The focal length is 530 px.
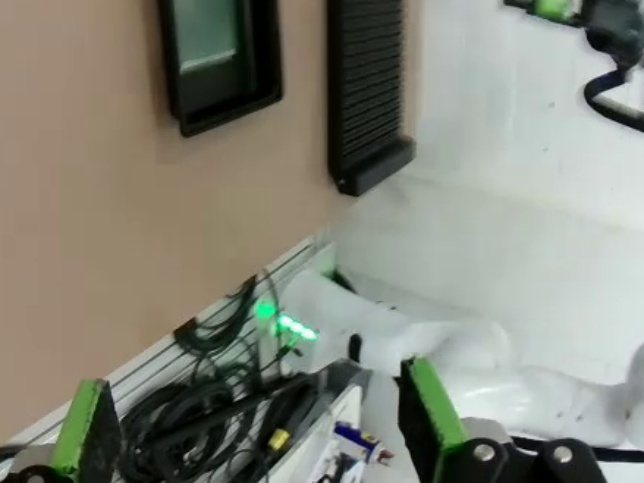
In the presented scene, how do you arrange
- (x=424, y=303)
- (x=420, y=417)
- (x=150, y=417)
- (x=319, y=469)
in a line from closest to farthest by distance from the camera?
(x=420, y=417) < (x=150, y=417) < (x=319, y=469) < (x=424, y=303)

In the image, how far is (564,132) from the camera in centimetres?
156.6

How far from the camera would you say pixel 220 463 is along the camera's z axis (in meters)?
0.883

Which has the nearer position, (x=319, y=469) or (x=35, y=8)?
(x=35, y=8)

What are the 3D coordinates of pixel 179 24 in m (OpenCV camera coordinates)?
(-0.116, -0.181, 0.406)

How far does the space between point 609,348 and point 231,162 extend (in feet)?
5.753

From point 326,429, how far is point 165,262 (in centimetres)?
75.2

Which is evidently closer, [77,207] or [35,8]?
[35,8]

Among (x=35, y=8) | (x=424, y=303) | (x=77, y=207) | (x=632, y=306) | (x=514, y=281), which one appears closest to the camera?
(x=35, y=8)

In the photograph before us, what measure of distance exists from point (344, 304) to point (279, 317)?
0.114 meters

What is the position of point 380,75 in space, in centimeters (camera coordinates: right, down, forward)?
(8.1, -22.1, 68.8)

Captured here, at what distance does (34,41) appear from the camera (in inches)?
12.00

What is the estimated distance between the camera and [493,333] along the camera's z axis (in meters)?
0.811

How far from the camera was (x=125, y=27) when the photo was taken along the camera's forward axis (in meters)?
0.365

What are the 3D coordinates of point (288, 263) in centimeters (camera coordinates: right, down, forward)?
(-5.8, 3.8, 91.4)

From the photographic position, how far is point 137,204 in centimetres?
42.9

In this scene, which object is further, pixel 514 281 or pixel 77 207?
pixel 514 281

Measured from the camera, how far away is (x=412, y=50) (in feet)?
2.609

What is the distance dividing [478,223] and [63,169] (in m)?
1.703

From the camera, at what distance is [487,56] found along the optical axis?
1596 mm

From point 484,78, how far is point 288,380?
1190 millimetres

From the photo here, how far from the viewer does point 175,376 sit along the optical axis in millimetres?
770

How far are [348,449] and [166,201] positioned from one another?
882 millimetres
